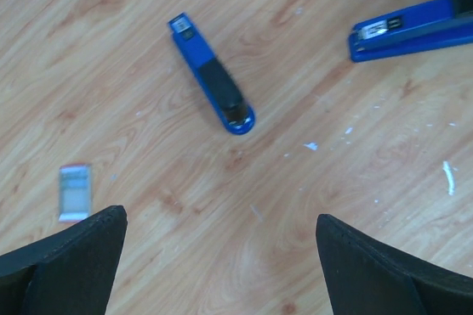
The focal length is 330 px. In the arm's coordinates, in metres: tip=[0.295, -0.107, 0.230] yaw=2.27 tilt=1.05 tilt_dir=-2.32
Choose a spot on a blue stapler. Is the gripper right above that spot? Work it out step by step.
Blue stapler: at (452, 19)
Spot straight below the gripper: (264, 225)
Error right in the picture ≈ 0.174 m
Error up in the picture ≈ 0.184 m
Picture right, in the arm's axes = (cos(yaw), sin(yaw)) = (cos(2.27), sin(2.27)) = (-0.644, 0.765)
Picture up, in the arm's axes = (-sin(yaw), cos(yaw)) = (-0.765, -0.644)
Move = error right × picture right + error up × picture up = 0.174 × (-0.644, 0.765) + 0.184 × (-0.765, -0.644) = (-0.253, 0.015) m
Target = tip + move = (0.295, -0.107) + (-0.253, 0.015) = (0.042, -0.092) m
Length of the move = √((-0.253)² + 0.015²) = 0.253 m
Lined up (within 0.02 m)? 0.253 ≥ 0.02, so no
